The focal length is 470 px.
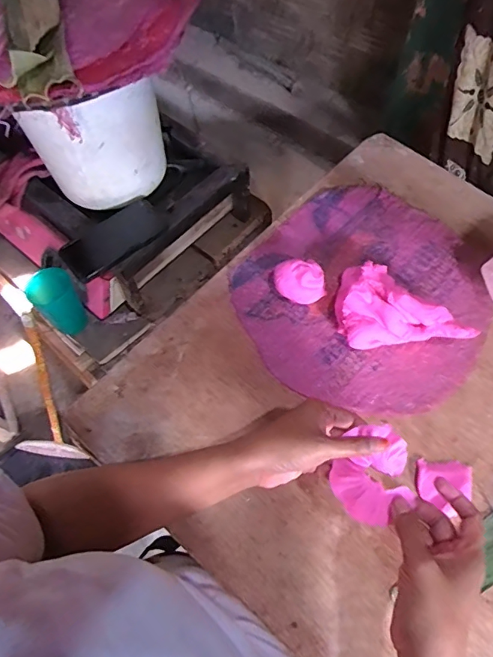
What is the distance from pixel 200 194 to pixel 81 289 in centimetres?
26.8

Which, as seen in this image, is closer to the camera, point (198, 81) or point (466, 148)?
point (466, 148)

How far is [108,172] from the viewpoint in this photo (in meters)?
0.731

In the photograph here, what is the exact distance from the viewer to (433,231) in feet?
2.211

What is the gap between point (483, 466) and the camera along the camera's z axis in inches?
20.63

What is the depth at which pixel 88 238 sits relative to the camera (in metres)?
0.762

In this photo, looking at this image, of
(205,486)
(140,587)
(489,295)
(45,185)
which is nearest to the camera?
(140,587)

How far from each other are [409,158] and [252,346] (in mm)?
411

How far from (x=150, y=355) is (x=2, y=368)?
128.6 cm

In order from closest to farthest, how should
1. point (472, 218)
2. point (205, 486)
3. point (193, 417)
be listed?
1. point (205, 486)
2. point (193, 417)
3. point (472, 218)

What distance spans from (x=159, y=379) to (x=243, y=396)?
10.6 centimetres

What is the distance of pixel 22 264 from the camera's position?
92.7 centimetres

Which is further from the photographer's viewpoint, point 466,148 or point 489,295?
point 466,148

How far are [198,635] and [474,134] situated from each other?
710 millimetres

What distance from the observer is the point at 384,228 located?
26.59 inches

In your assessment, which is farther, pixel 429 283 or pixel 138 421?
pixel 429 283

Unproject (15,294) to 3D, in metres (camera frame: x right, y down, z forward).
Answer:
(-0.476, -0.070, 0.961)

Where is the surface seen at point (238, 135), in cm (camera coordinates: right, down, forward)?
(-1.8, -44.0, 106.0)

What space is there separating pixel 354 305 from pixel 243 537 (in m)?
0.291

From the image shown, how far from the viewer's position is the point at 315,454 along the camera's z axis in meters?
0.412

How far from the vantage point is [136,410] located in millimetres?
558

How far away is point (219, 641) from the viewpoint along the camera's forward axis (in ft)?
1.026

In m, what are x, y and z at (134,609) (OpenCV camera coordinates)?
(-0.070, 0.176, 0.290)
